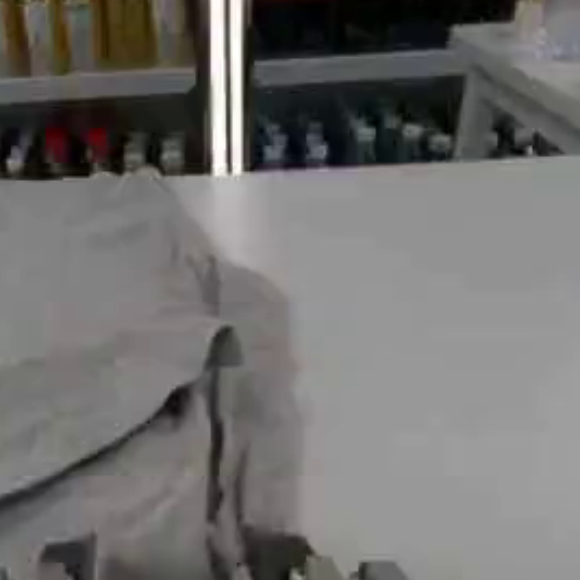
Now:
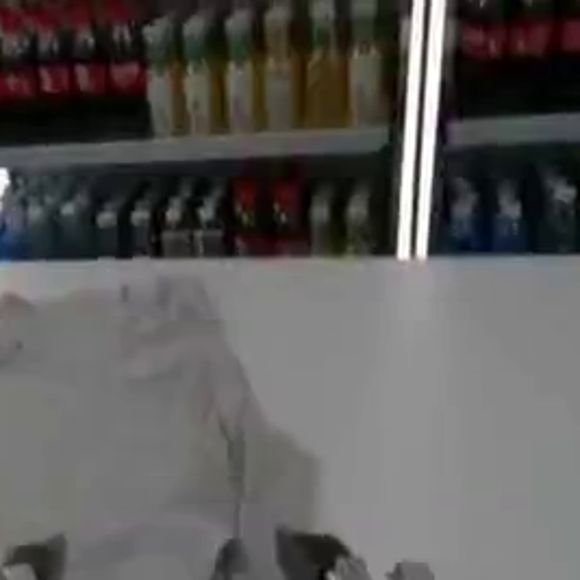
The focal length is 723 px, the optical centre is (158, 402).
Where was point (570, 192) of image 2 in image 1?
[369, 132]
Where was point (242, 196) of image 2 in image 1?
[52, 145]
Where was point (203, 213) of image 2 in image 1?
[11, 164]
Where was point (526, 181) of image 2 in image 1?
[330, 123]
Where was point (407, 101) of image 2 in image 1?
[211, 38]
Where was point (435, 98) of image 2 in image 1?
[239, 36]
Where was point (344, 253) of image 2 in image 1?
hidden
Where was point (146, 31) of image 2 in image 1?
out of view
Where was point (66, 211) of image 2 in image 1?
out of view
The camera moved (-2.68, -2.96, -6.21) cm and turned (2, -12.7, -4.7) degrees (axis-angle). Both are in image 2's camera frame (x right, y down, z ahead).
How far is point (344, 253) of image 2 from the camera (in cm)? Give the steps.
In image 1: hidden, so can't triangulate
Depth by eye ≈ 138.6 cm
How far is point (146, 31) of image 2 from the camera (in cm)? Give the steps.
In image 1: out of view, so can't triangulate
Depth by eye ≈ 129.5 cm
